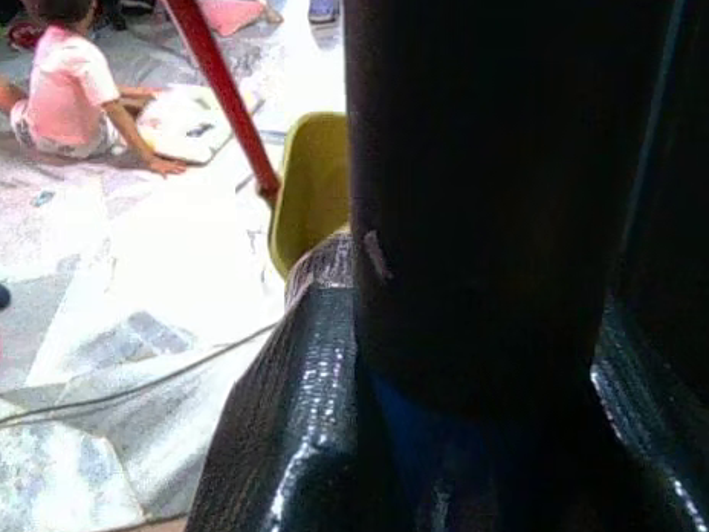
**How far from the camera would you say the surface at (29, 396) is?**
109.6 cm.

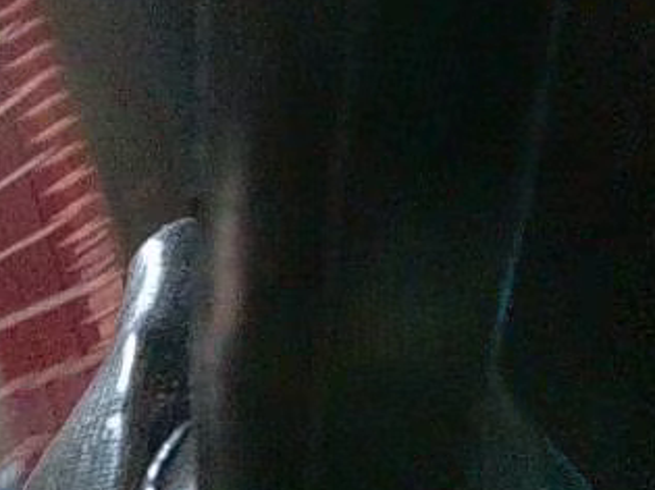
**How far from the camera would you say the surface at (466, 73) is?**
5.4 cm.

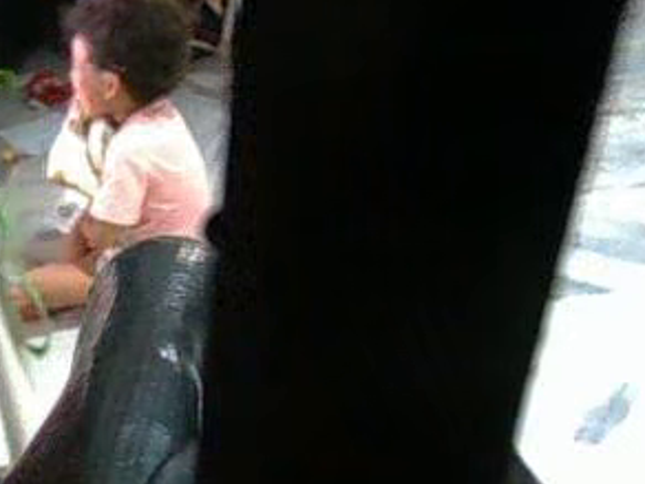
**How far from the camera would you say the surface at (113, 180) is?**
132.5 cm.

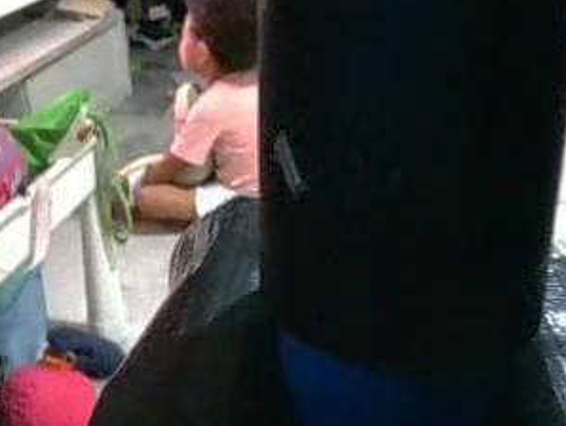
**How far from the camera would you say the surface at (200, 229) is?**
8.6 cm.

